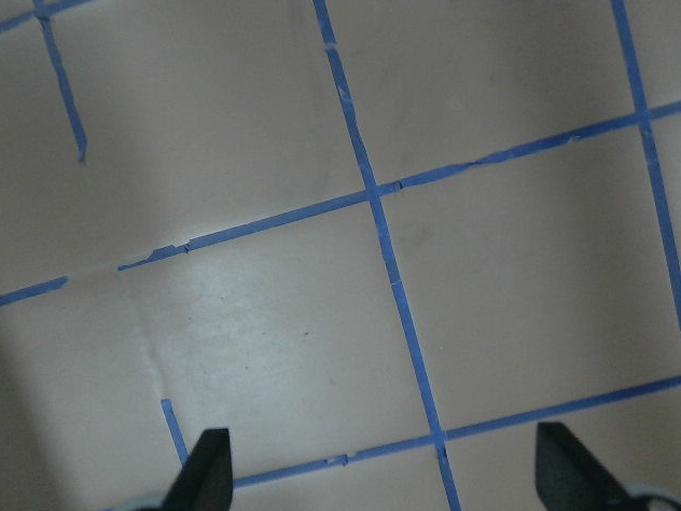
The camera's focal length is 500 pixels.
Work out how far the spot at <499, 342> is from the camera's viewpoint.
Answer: 46.1cm
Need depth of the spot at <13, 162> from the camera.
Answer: 47.0cm
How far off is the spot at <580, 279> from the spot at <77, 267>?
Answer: 46.8cm
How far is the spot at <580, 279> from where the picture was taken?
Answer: 44.8cm
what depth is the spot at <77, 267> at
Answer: 48.0cm
